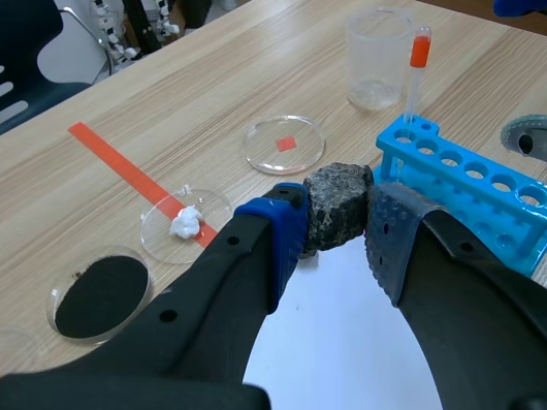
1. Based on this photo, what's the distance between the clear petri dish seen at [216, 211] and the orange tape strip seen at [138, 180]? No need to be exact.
Approximately 10 cm
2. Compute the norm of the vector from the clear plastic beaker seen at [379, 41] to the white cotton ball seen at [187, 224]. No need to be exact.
Approximately 27 cm
